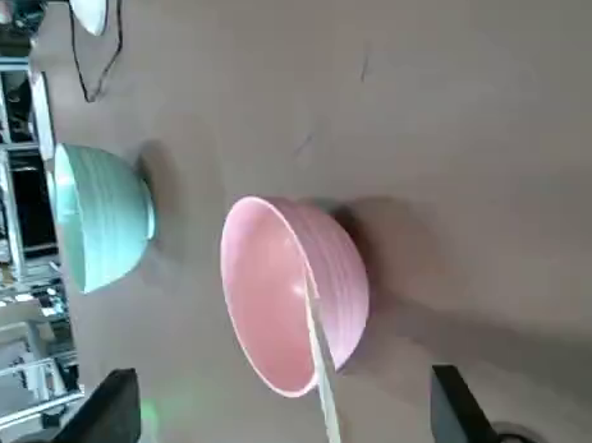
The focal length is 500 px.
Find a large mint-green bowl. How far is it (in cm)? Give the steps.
Position in the image: (105, 213)
Opposite edges: (91, 148), (118, 279)
Apparent span = √((118 - 91)² + (279 - 148)²) = 134 px
Actual span ≈ 16.8 cm
Distance from the camera = focal length × actual span / apparent span = 500 × 16.8 / 134 = 62.7 cm
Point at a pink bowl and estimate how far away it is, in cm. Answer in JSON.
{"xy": [279, 239], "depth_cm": 33.9}
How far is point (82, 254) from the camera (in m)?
0.708
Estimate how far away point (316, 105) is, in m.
0.322
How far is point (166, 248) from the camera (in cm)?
64.9
